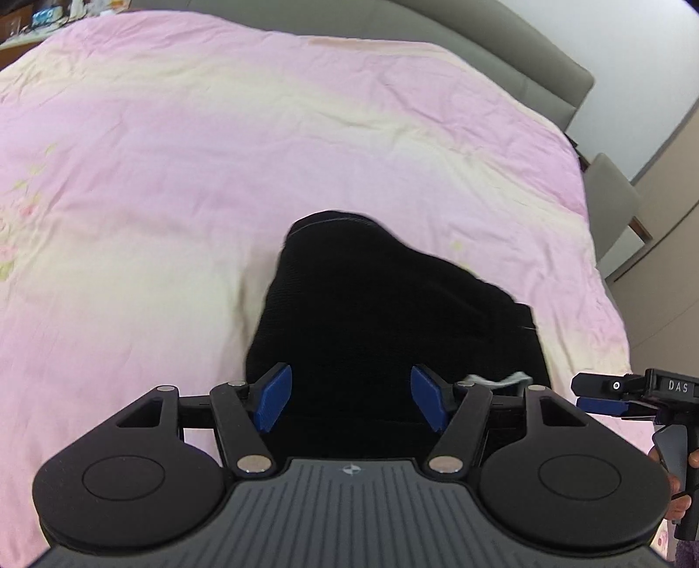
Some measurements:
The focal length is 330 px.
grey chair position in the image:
(612, 197)
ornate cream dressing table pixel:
ornate cream dressing table not visible
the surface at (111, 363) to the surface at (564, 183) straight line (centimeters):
110.1
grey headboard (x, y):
(502, 39)
